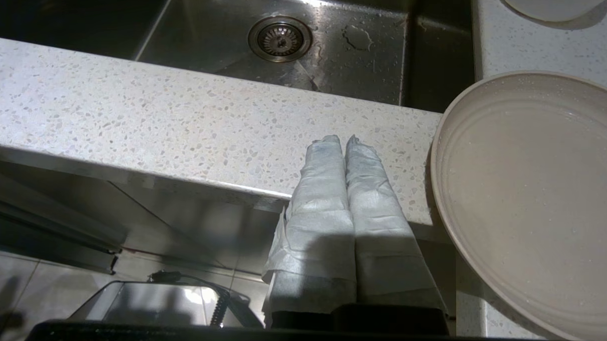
Query: What is the Euclidean distance between pixel (602, 127) and pixel (572, 86) (metres)? Reply in plain English.
Result: Just about 0.041 metres.
Query: depth from camera for pixel (602, 127)
Give it in metres. Reply in plain English.
Result: Depth: 0.255 metres.
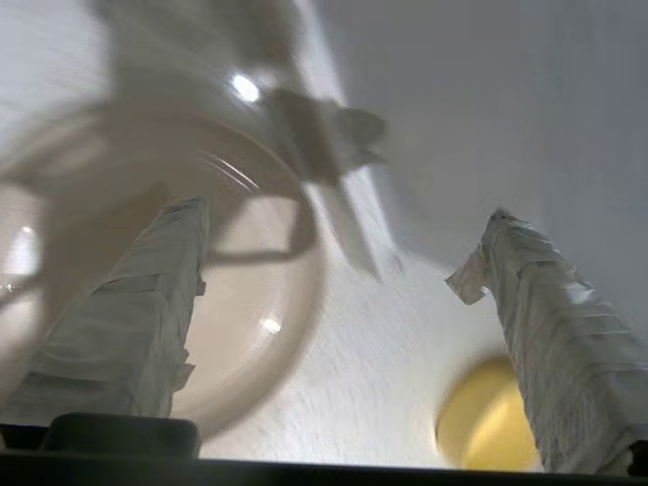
Query: What is the Euclidean distance between pixel (63, 298) and pixel (157, 196) (metres)? Reply in plain English.
Result: Just about 0.076 metres.
Query: depth from camera for pixel (63, 298)
Give it in metres. Reply in plain English.
Result: Depth: 0.233 metres.
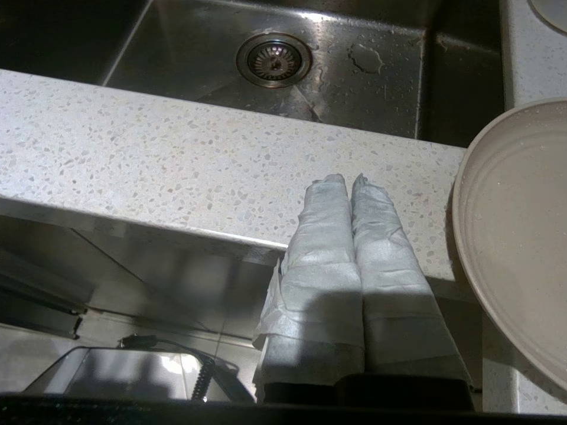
Query: What is the Euclidean distance between pixel (565, 150) and pixel (162, 204) (metres)? Reply in plain English.
Result: Just about 0.286 metres.
Query: depth from camera for pixel (162, 204)
Give it in metres. Reply in plain English.
Result: Depth: 0.258 metres.
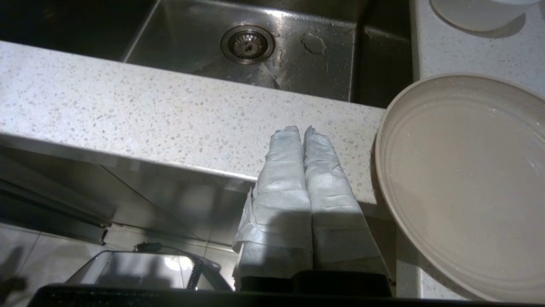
Query: What is the Euclidean distance between pixel (482, 83) and pixel (460, 77) (metres)? Reply in plain English.
Result: Just about 0.022 metres.
Query: depth from camera for pixel (460, 77)
Give it in metres. Reply in plain English.
Result: Depth: 0.266 metres.
